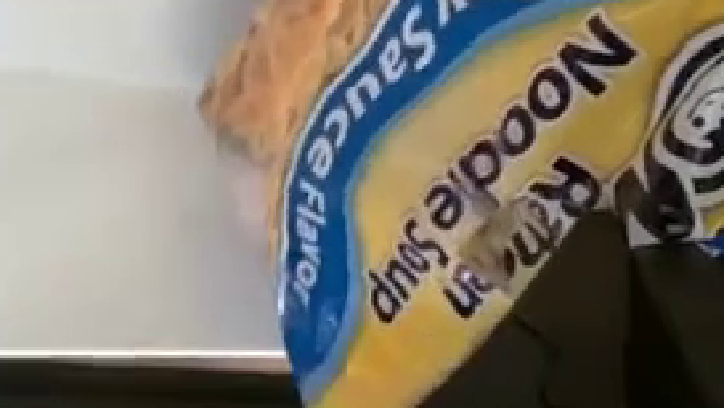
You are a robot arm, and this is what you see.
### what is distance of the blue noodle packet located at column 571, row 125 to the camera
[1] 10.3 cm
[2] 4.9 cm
[1]

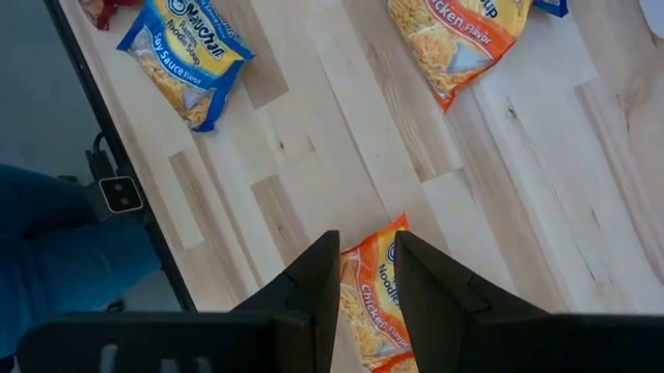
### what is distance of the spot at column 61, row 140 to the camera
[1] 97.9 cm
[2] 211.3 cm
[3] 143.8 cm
[3]

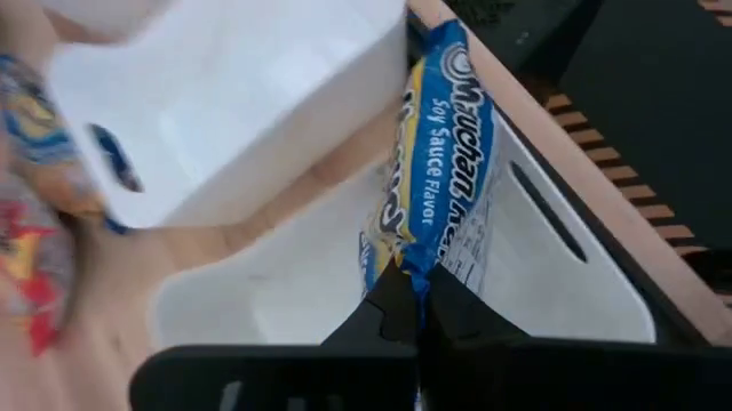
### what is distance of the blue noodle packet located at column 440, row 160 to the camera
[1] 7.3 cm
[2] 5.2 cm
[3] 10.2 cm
[3]

